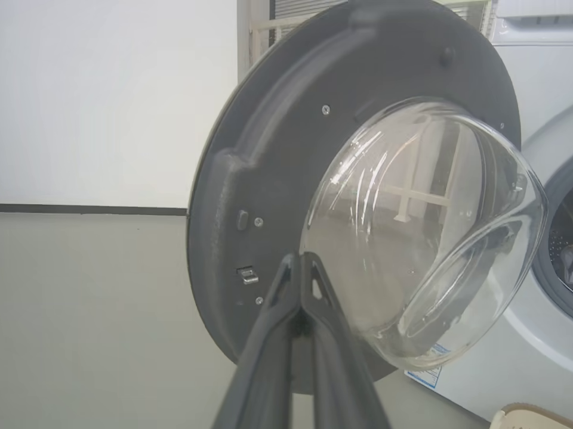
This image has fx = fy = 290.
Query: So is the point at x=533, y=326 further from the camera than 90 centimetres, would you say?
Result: no
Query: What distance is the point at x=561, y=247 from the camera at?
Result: 44.6 centimetres
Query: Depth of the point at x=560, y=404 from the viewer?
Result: 43.7 centimetres
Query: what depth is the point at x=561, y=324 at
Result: 43.8 centimetres
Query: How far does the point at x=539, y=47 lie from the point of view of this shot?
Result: 40.8 centimetres
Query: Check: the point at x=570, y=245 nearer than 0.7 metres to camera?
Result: yes
